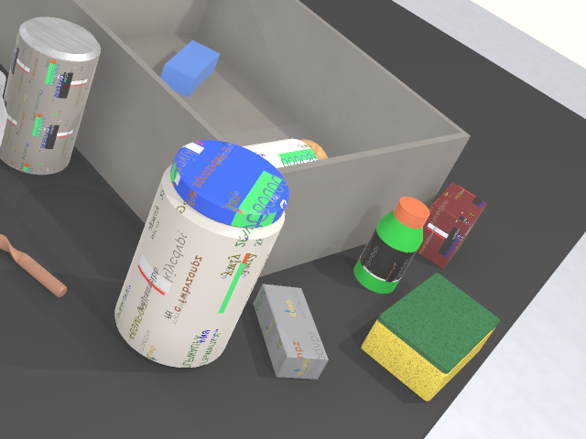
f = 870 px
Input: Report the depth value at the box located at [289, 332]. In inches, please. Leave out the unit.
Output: 26.8
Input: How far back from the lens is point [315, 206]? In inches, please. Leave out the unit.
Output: 29.4
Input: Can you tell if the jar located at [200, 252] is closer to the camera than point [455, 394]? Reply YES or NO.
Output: YES
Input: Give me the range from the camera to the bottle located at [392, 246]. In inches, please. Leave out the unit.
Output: 30.8
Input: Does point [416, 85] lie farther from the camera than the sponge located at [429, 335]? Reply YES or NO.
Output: YES
